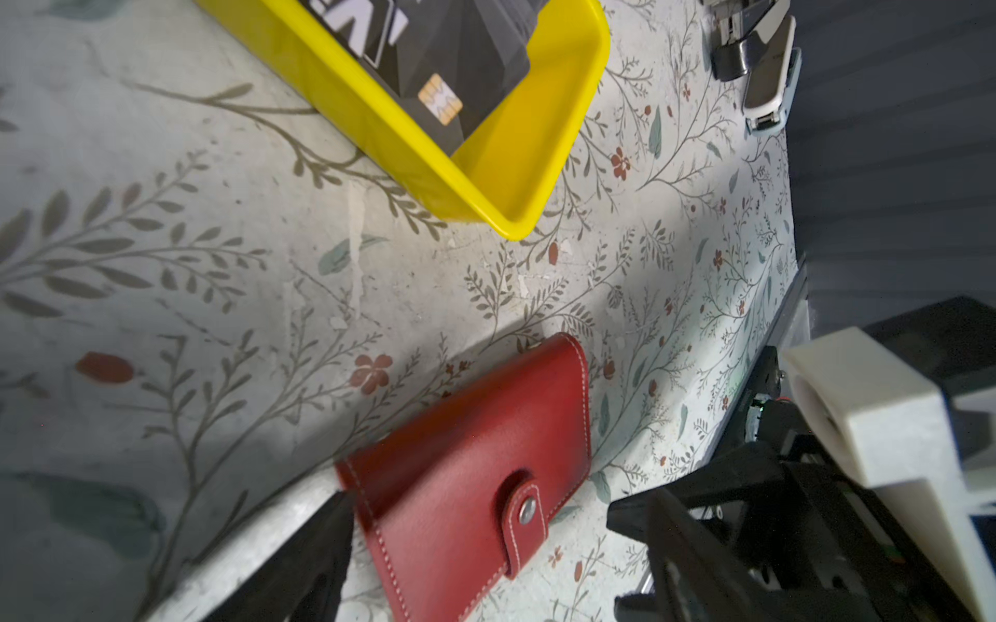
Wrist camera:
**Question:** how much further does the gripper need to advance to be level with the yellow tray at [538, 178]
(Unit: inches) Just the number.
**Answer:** 2.2

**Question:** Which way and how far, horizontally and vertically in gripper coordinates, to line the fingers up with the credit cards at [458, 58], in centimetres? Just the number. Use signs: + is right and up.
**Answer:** -1.1, 10.3

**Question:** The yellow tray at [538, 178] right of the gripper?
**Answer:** Yes

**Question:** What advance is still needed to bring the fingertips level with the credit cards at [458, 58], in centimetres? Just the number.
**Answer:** 5.3

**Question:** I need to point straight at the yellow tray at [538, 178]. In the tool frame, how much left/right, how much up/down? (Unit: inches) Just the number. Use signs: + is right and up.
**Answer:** 0.5, 2.9

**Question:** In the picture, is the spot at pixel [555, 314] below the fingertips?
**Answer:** No

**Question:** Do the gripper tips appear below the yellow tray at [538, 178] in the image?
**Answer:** Yes

